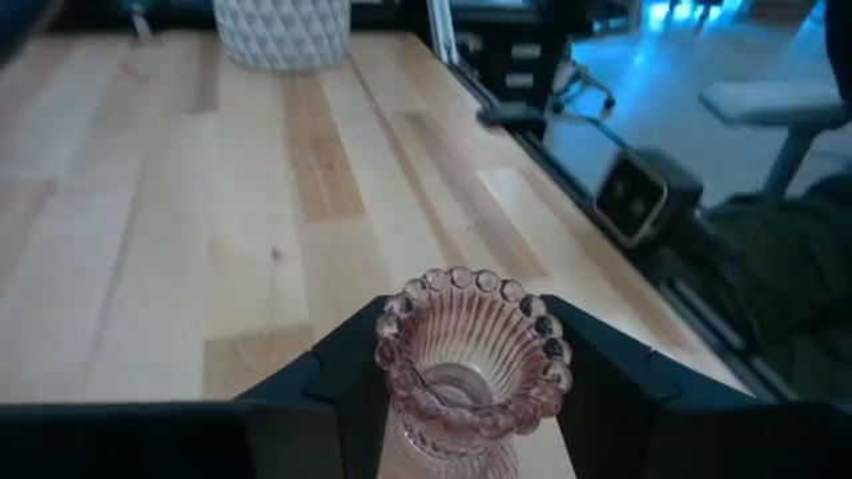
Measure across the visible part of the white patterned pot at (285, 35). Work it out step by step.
Physical size ≈ 12.4 cm
Edge pixels: (220, 35), (349, 35)
Size in pixels = 349 - 220 = 129 px
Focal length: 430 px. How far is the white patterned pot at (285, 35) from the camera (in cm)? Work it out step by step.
Distance = focal length × physical size / size in pixels = 430 × 12.4 / 129 = 41.3 cm
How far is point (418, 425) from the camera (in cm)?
7.8
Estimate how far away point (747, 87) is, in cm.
67.1
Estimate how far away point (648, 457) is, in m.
0.061
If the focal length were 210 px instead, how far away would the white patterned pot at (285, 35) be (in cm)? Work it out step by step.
Distance = focal length × physical size / size in pixels = 210 × 12.4 / 129 = 20.2 cm
